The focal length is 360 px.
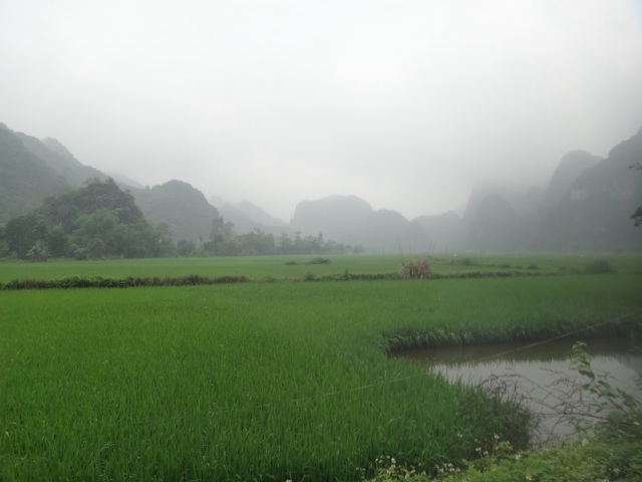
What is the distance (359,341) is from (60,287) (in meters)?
13.8

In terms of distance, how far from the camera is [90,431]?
2672 mm

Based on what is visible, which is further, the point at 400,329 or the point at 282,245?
the point at 282,245

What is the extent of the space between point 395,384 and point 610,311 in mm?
2621

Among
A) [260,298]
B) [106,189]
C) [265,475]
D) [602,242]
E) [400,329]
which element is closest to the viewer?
[265,475]

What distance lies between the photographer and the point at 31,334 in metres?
5.86

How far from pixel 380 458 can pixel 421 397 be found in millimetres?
1051

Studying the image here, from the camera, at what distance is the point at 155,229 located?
172 feet

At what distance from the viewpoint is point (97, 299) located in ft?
33.4

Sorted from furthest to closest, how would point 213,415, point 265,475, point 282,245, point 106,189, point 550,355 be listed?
point 282,245 > point 106,189 > point 550,355 > point 213,415 > point 265,475

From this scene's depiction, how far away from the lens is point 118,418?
115 inches

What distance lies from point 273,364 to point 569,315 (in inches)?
161

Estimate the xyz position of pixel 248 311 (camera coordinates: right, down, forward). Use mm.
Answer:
(-1674, 1627, 8328)

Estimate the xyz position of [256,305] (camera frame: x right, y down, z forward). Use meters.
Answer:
(-1.64, 1.64, 9.20)

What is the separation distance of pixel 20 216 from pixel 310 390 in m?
47.8

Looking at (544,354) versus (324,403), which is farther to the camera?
(544,354)

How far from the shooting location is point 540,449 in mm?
2521

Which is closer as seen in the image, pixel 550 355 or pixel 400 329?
pixel 550 355

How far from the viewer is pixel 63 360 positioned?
4434mm

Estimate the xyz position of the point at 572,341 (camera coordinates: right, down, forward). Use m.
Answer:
(3.89, 1.56, 5.61)

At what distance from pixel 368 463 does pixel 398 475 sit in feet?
1.01

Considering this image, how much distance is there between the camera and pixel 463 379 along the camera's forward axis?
16.0 ft

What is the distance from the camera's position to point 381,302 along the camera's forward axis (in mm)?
9367
